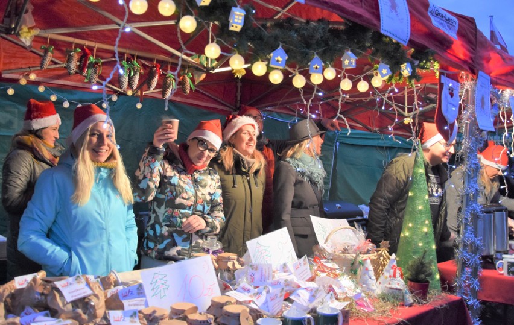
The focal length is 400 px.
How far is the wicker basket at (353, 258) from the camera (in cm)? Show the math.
Opposite edges: (327, 235), (383, 271)
Real span: about 34.4 cm
Span in the image = sqrt((383 - 327)^2 + (271 - 235)^2) = 67 px
Distance = focal length * real span / span in the image = 400 * 34.4 / 67 = 205.4 cm
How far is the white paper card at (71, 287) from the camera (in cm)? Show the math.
Opposite edges: (54, 282), (93, 293)
Real span: about 12.1 cm
Span in the image = sqrt((93 - 54)^2 + (293 - 282)^2) = 41 px
Distance = focal length * real span / span in the image = 400 * 12.1 / 41 = 118.0 cm
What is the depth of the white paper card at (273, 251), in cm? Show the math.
Opposite edges: (243, 258), (292, 242)
Real span: about 24.5 cm
Span in the image = sqrt((292 - 243)^2 + (258 - 242)^2) = 52 px
Distance = focal length * real span / span in the image = 400 * 24.5 / 52 = 188.5 cm
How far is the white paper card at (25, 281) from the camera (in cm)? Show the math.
Opposite edges: (14, 280), (37, 276)
Real span: about 7.4 cm
Span in the image = sqrt((37 - 14)^2 + (280 - 276)^2) = 23 px
Distance = focal length * real span / span in the image = 400 * 7.4 / 23 = 128.7 cm
